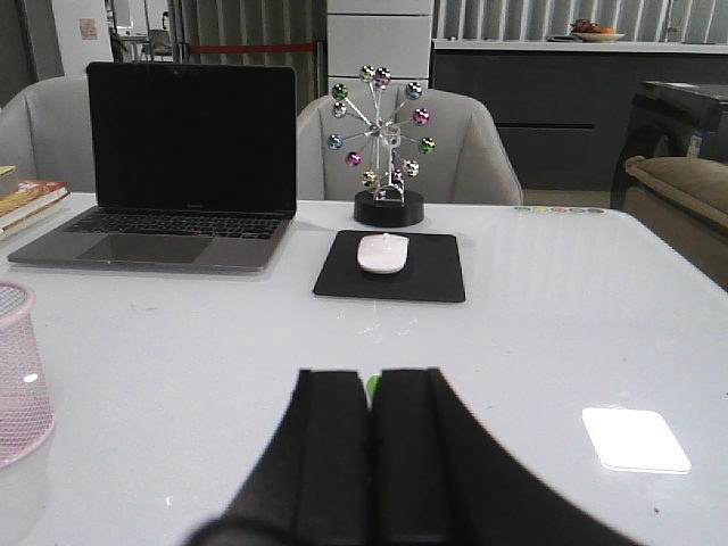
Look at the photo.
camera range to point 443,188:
40.7 inches
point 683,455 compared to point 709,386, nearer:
point 683,455
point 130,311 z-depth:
22.0 inches
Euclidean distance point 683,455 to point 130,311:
19.2 inches
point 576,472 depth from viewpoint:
14.4 inches
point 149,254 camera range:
26.5 inches
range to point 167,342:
19.9 inches
